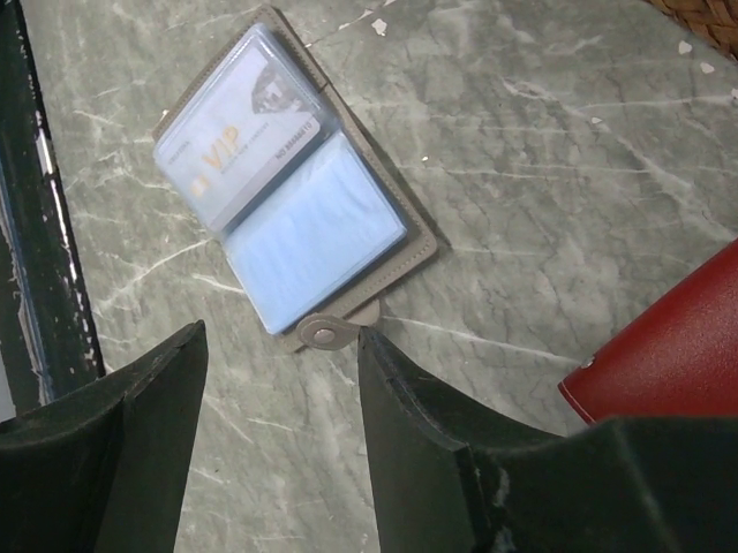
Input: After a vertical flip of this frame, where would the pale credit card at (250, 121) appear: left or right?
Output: Left.
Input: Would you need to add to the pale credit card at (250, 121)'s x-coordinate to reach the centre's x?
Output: Yes.
